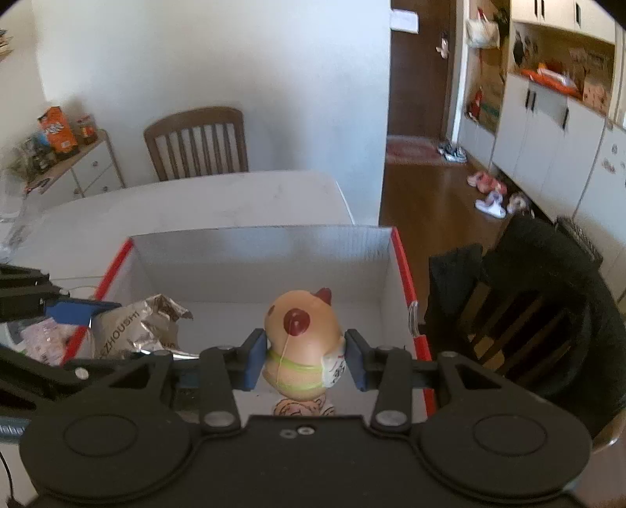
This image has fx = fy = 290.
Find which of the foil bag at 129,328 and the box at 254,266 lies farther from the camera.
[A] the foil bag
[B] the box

[B] the box

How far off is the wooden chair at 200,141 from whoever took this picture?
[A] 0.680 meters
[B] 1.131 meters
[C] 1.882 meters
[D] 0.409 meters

[B] 1.131 meters

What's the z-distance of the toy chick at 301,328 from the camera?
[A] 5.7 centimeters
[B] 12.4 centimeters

[B] 12.4 centimeters

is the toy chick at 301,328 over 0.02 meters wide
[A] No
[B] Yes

[B] Yes

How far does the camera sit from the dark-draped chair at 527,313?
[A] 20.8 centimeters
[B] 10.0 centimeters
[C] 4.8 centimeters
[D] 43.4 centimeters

[D] 43.4 centimeters

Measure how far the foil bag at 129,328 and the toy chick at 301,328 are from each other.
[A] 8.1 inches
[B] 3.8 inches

[B] 3.8 inches

